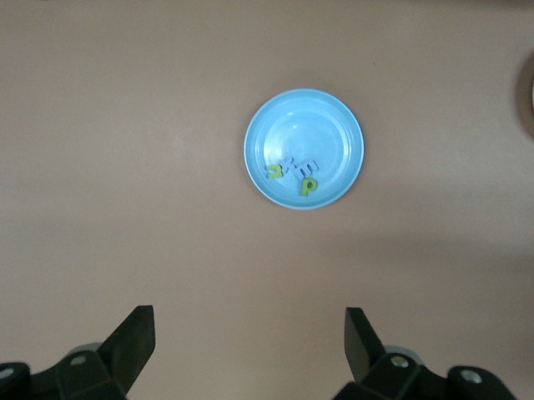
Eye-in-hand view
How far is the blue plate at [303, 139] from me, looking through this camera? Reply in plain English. The distance between the lens and the blue plate at [303, 139] is 56.0 centimeters.
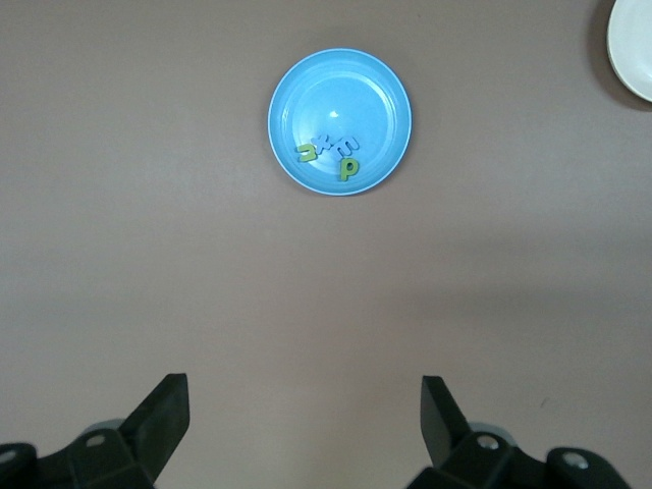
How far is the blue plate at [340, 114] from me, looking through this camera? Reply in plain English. The distance between the lens and the blue plate at [340, 114] is 56.6 centimeters.
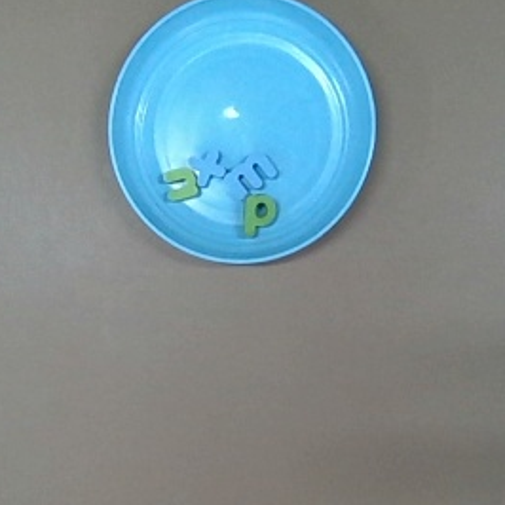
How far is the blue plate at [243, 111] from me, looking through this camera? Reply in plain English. The distance between the lens and the blue plate at [243, 111] is 56.6 centimeters.
